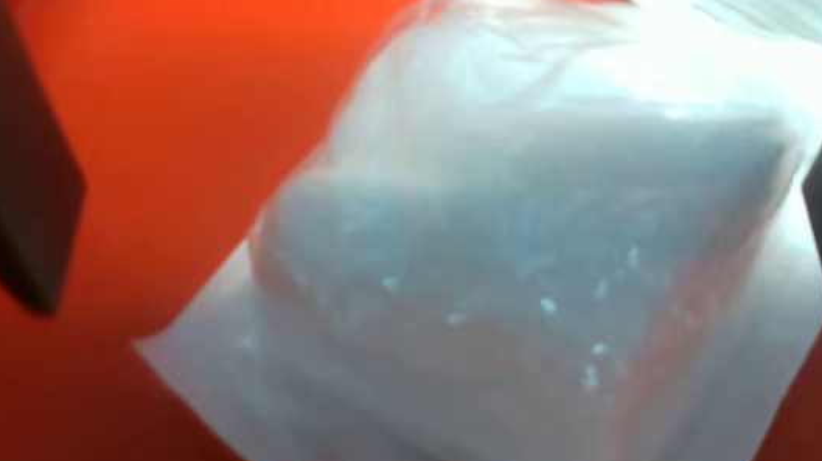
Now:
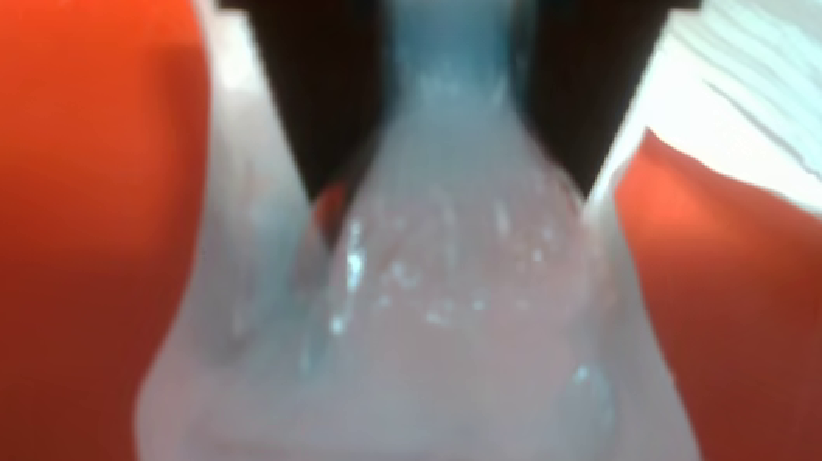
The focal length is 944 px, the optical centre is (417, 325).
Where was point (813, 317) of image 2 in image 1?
out of view
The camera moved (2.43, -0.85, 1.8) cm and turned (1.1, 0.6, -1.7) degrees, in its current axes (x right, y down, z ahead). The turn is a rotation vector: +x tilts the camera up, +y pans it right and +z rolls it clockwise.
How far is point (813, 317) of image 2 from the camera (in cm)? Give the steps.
Same point in image 1: out of view, so can't triangulate
Estimated depth ≈ 10.6 cm
